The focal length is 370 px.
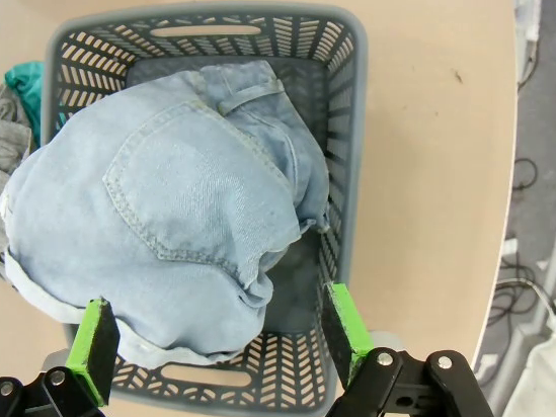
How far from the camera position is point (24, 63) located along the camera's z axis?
32.2 cm

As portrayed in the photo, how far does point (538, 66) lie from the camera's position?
1.091m

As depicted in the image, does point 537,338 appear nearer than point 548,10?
No

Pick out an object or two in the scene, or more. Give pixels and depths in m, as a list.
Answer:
- teal-green tee [25, 81]: 0.323 m

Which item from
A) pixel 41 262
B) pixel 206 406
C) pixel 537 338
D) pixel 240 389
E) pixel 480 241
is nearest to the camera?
pixel 41 262

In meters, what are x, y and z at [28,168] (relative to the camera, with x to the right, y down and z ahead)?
(-0.170, -0.027, 0.209)

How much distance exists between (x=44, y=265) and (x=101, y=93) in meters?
0.161

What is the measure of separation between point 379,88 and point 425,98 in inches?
1.85

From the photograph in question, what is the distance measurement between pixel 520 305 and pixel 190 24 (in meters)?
1.663

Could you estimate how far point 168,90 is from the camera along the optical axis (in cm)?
25.0

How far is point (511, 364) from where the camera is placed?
1394 mm

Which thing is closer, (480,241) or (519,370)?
(480,241)

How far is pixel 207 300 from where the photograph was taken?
21.1 centimetres

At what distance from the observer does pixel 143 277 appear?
8.20 inches

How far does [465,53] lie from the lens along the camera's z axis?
0.306m

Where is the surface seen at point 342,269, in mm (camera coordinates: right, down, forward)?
(41, 39, 229)

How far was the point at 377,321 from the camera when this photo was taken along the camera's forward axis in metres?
0.374

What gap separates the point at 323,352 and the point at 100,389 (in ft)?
0.730
